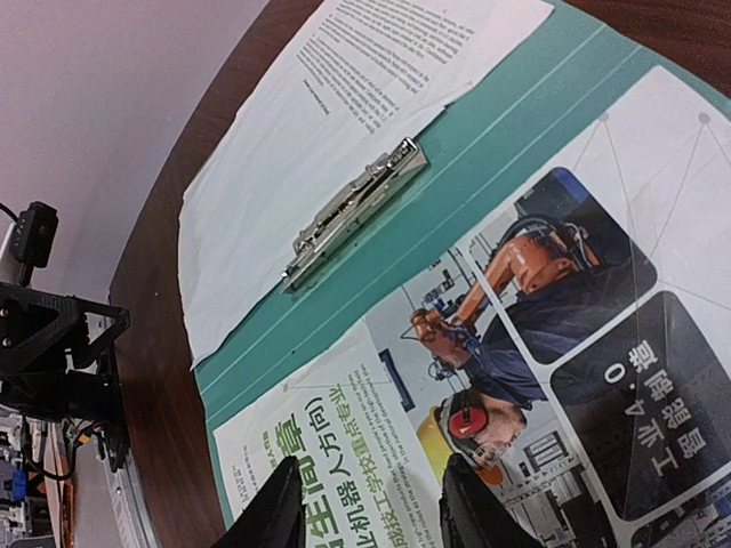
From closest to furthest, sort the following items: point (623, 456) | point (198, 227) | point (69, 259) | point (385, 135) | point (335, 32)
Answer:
point (623, 456), point (385, 135), point (335, 32), point (198, 227), point (69, 259)

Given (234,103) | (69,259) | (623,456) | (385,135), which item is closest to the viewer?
(623,456)

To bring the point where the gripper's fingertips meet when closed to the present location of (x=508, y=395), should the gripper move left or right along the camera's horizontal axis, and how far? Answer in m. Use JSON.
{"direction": "right", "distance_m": 0.044}

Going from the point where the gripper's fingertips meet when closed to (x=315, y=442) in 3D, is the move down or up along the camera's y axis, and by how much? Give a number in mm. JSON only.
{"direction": "down", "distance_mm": 22}

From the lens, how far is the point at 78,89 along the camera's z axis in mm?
376

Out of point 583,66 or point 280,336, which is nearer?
point 583,66

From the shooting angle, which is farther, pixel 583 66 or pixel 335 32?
pixel 335 32

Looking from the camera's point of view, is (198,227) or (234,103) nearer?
(198,227)

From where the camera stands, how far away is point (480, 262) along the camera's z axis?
136mm

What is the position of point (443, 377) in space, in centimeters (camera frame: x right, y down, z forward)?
(2.7, 3.6, 13.1)

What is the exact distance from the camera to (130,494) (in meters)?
0.306

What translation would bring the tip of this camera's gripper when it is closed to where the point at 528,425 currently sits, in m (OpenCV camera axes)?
(0.049, -0.005, 0.015)

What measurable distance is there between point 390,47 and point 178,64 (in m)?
0.396

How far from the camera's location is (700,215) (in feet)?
0.287

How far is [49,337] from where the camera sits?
20.3 cm

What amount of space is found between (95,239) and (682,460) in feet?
2.136

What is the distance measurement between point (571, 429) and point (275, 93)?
0.298 m

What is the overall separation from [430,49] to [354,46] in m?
0.073

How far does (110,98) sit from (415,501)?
56.0 centimetres

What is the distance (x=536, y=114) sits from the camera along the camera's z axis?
0.446 feet

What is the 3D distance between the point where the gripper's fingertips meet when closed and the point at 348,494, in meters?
0.061

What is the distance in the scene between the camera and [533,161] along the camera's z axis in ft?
0.432

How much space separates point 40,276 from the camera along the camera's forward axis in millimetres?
458

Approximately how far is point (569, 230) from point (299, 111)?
19.6 centimetres

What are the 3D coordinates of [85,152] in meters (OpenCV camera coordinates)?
(-0.388, -0.166, 0.422)

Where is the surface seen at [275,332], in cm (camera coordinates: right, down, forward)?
(-4.8, 3.1, 19.8)

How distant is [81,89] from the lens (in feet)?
1.246
